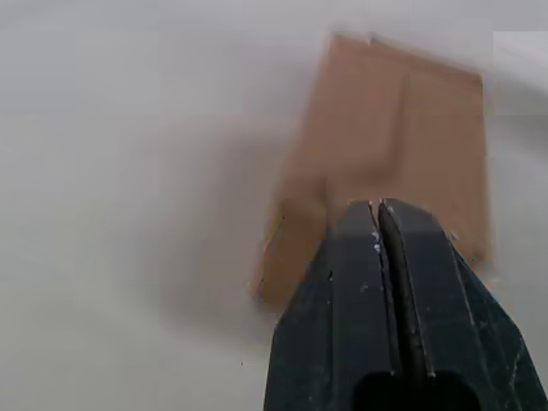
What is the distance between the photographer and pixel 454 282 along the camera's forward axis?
6.6cm

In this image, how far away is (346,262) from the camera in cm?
7.2

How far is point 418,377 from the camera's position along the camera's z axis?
0.06 meters

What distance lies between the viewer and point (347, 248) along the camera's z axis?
7.4 cm

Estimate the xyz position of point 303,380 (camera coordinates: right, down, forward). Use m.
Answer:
(0.003, 0.020, 0.061)

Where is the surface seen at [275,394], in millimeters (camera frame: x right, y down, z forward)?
(0, 22, 61)

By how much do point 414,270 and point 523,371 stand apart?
0.02 meters

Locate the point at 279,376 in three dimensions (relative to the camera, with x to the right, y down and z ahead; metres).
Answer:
(0.001, 0.020, 0.062)

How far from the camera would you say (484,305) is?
65 millimetres

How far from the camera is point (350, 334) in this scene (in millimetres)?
61

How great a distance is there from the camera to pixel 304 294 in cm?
7.1

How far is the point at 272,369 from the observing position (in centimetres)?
6.4

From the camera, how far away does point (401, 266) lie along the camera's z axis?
0.07 metres
